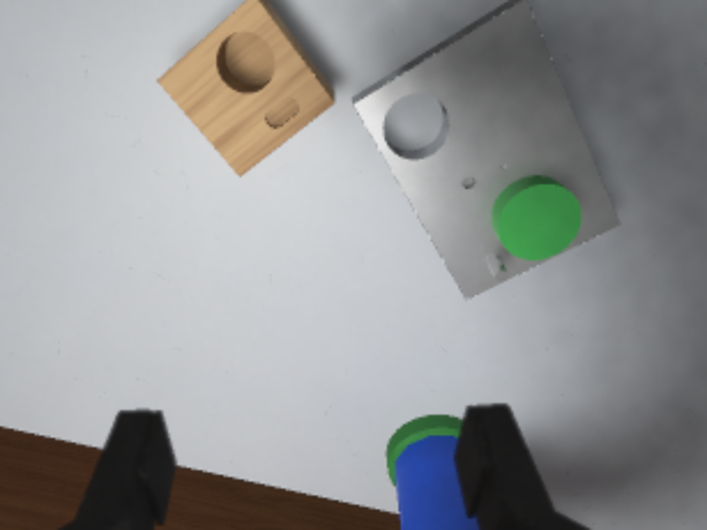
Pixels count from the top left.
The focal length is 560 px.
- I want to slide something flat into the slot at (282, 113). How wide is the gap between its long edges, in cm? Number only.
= 1.2
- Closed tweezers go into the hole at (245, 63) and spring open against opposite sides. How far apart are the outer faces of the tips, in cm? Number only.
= 3.5
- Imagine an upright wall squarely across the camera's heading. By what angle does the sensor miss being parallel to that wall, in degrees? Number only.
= 64
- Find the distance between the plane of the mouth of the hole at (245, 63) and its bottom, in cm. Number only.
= 3.1
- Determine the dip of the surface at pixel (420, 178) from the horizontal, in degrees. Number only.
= 0
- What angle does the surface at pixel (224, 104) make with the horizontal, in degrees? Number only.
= 1
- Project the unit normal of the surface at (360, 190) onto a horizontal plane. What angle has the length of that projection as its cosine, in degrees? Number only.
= 90
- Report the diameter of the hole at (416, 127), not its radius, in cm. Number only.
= 4.3
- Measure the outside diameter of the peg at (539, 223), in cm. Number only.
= 5.5
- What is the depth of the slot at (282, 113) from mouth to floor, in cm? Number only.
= 0.7
